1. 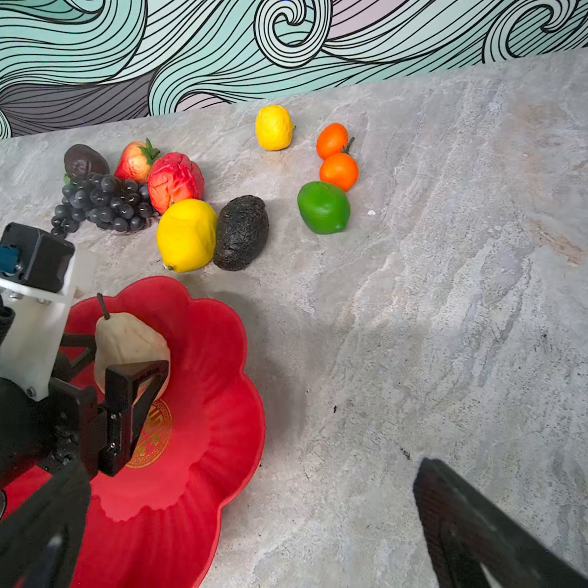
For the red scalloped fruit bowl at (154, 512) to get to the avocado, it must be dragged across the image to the right.
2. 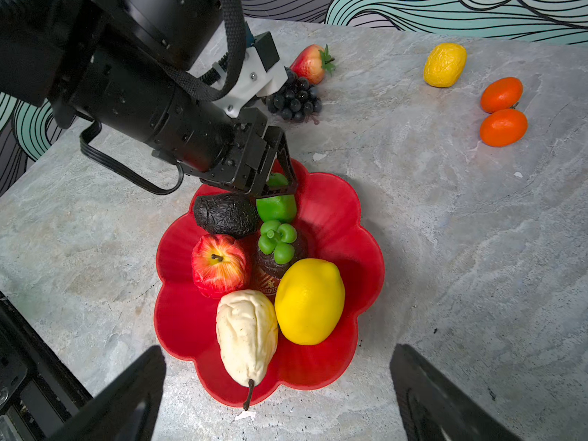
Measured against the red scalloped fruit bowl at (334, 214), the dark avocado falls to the left in the image.
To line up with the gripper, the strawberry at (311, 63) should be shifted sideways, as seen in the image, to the left.
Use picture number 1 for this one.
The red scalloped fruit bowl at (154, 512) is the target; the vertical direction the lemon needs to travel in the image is down.
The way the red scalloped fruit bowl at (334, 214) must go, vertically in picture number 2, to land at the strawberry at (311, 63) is up.
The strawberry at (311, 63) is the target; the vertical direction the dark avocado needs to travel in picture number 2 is up.
